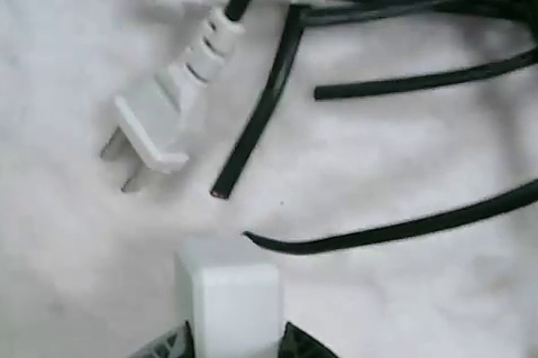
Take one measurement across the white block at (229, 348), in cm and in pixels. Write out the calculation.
Real size ≈ 1.9 cm
Opposite edges: (194, 351), (279, 344)
Apparent size = sqrt((279 - 194)^2 + (351 - 344)^2) = 85 px
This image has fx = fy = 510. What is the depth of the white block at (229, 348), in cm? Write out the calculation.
Depth = focal length * real size / apparent size = 510 * 1.9 / 85 = 11.4 cm
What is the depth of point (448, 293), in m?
0.152
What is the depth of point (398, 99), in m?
0.137
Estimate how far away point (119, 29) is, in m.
0.138
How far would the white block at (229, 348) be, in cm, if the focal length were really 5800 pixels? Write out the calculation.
Depth = focal length * real size / apparent size = 5800 * 1.9 / 85 = 129.6 cm
